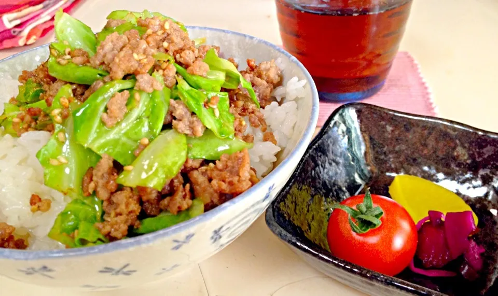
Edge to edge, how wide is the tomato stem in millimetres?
15
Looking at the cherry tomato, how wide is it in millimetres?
28
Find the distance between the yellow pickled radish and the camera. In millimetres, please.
193
